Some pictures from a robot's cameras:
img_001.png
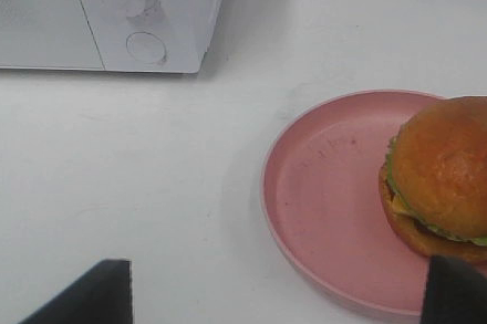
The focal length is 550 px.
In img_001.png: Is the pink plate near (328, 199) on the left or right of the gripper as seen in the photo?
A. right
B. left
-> A.
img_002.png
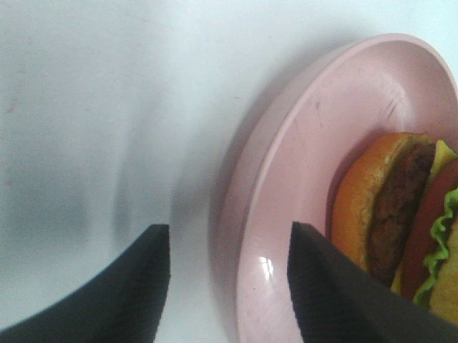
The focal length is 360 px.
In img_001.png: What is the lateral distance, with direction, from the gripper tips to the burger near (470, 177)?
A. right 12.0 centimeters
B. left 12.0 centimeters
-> A.
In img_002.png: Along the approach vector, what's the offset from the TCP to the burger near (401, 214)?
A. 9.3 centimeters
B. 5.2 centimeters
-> B.
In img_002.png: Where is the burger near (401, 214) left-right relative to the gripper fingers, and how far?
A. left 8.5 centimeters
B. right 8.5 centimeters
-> B.
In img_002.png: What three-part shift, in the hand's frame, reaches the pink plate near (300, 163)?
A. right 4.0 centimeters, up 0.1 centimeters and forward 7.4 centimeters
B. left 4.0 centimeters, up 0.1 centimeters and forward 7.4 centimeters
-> A.
